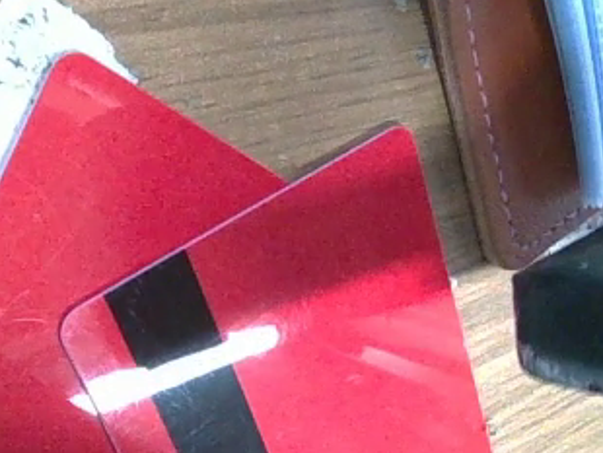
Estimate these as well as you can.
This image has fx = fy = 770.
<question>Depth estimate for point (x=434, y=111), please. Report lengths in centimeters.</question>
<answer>11.0</answer>
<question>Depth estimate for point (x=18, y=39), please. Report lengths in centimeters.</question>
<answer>7.5</answer>
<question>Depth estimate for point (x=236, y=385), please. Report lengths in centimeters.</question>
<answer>9.4</answer>
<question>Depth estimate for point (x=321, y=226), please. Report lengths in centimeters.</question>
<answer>9.9</answer>
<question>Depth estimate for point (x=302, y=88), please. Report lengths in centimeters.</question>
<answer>9.6</answer>
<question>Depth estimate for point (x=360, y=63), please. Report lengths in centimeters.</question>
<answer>10.1</answer>
